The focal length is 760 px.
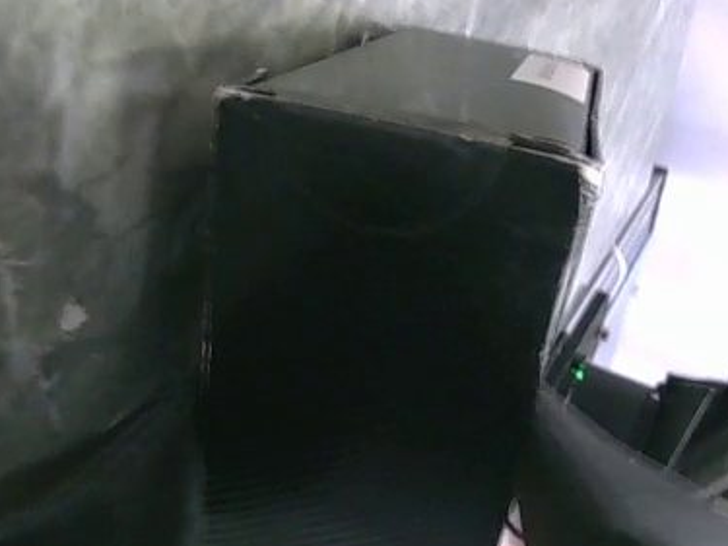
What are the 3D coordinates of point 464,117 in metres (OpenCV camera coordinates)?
(0.015, -0.023, 0.113)

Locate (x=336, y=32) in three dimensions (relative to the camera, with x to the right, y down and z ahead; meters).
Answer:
(-0.006, -0.054, 0.173)

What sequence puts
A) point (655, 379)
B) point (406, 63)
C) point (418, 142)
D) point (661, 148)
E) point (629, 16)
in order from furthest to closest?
point (655, 379) → point (661, 148) → point (629, 16) → point (406, 63) → point (418, 142)

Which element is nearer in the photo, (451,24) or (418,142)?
(418,142)

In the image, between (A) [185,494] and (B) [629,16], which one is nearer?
(A) [185,494]

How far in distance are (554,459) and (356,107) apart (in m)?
0.056

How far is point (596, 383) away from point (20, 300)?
0.475 metres

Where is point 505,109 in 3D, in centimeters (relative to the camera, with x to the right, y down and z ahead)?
(2.2, -2.6, 12.0)

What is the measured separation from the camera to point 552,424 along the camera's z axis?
0.365 feet

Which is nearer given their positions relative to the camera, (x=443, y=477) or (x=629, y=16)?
(x=443, y=477)

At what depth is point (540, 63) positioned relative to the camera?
0.547 feet

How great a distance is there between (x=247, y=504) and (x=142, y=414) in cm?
2.7

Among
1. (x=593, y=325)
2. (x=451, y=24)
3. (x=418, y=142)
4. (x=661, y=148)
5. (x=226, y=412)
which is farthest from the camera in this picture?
(x=661, y=148)

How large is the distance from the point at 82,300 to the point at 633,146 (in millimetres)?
501

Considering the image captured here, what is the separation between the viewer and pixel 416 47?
169mm

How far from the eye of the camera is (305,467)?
0.414 ft

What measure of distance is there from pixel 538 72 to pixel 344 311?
73 millimetres

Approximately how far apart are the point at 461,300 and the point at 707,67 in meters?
0.649

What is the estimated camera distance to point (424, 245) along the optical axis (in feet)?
0.358

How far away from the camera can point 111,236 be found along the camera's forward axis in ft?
0.438

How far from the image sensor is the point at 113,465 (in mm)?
95

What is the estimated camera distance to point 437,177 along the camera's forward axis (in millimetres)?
105

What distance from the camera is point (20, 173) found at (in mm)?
114
